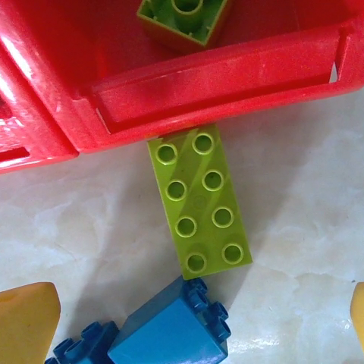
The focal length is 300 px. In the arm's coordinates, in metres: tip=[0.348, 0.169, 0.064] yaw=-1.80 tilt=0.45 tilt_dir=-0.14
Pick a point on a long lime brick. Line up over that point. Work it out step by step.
Long lime brick: pixel (199, 201)
Spot straight below the gripper: (209, 266)
Gap right in the image: about -0.003 m
Gap up in the image: about 0.028 m
Image right, in the arm's axes = (cos(yaw), sin(yaw)) = (cos(-1.80), sin(-1.80)) = (-0.227, -0.974)
Image up, in the arm's axes = (-sin(yaw), cos(yaw)) = (0.974, -0.227)
Move = gap right * image right + gap up * image up = -0.003 * (-0.227, -0.974) + 0.028 * (0.974, -0.227) = (0.028, -0.003) m
Goal = tip + move = (0.348, 0.169) + (0.028, -0.003) = (0.376, 0.166) m
Length of the move = sqrt(0.028^2 + (-0.003)^2) = 0.028 m
Lined up to begin with (within 0.02 m)? 0.028 >= 0.02, so no
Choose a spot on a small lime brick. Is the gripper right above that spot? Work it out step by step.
Small lime brick: pixel (183, 19)
Spot straight below the gripper: (209, 266)
Gap right in the image: about -0.010 m
Gap up in the image: about 0.103 m
Image right, in the arm's axes = (cos(yaw), sin(yaw)) = (cos(-1.80), sin(-1.80)) = (-0.227, -0.974)
Image up, in the arm's axes = (-sin(yaw), cos(yaw)) = (0.974, -0.227)
Move = gap right * image right + gap up * image up = -0.010 * (-0.227, -0.974) + 0.103 * (0.974, -0.227) = (0.103, -0.014) m
Goal = tip + move = (0.348, 0.169) + (0.103, -0.014) = (0.451, 0.155) m
Length of the move = sqrt(0.103^2 + (-0.014)^2) = 0.104 m
Lined up (within 0.02 m)? 0.104 >= 0.02, so no
